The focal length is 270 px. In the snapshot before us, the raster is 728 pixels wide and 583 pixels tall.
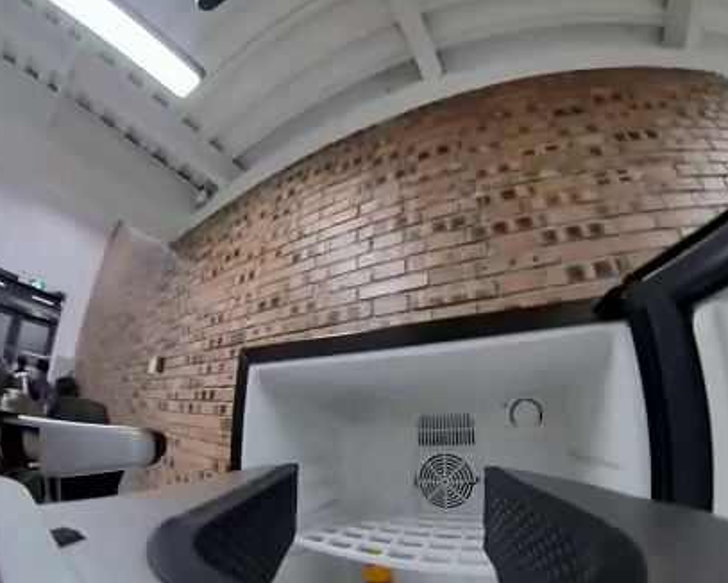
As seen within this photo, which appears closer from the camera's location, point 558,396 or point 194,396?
point 558,396

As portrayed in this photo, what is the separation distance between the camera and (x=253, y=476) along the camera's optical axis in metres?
0.070

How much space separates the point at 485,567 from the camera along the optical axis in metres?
0.145

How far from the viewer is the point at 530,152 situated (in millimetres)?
811

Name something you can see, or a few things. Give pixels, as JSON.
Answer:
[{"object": "wire shelf", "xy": [399, 546]}]

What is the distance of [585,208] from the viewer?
2.114ft

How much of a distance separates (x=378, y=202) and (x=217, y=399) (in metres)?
1.066

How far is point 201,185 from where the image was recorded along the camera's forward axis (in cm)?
214.1

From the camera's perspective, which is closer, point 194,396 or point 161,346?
point 194,396

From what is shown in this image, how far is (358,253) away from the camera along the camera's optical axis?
97.6 centimetres

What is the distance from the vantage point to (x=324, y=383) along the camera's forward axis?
330 millimetres

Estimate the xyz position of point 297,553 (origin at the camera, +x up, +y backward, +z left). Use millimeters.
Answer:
(-335, -253, 97)

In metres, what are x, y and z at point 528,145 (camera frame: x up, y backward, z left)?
(0.543, -0.825, -0.568)

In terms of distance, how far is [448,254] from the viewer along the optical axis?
79.8cm

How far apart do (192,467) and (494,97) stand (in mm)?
2161

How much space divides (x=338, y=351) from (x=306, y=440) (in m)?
0.178

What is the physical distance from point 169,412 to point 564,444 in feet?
5.689

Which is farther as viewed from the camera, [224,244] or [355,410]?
[224,244]
